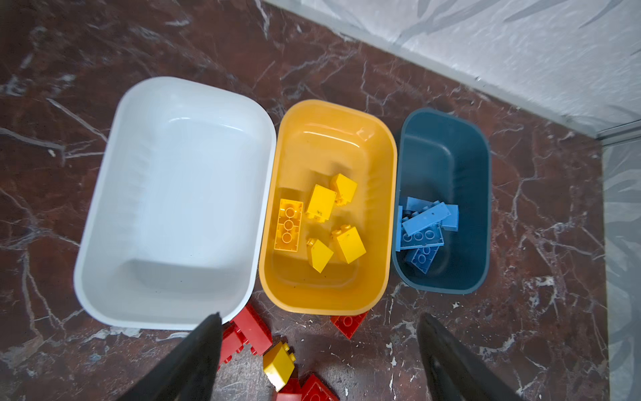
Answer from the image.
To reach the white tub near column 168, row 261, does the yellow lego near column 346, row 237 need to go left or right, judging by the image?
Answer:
left
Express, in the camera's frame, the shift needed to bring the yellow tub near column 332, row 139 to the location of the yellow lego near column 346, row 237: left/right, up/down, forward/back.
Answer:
right by 1.6 cm, down by 13.7 cm, back by 4.1 cm
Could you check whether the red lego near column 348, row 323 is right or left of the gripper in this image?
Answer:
right
